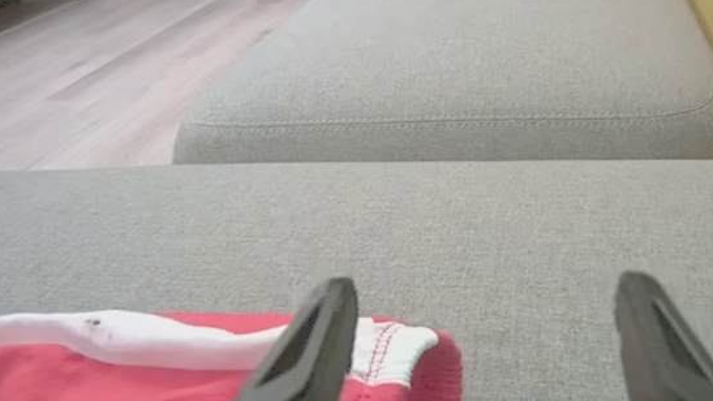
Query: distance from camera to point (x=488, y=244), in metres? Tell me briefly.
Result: Measured from the camera, point (x=488, y=244) is 0.314 metres away.
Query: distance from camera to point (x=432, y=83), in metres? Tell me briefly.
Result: Measured from the camera, point (x=432, y=83) is 0.609 metres away.
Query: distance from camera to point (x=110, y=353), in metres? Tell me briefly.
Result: Measured from the camera, point (x=110, y=353) is 0.242 metres away.
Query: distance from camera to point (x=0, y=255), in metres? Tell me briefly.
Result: Measured from the camera, point (x=0, y=255) is 0.399 metres away.
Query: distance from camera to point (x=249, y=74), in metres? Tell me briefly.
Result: Measured from the camera, point (x=249, y=74) is 0.705 metres away.
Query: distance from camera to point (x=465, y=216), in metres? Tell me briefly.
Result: Measured from the camera, point (x=465, y=216) is 0.345 metres away.
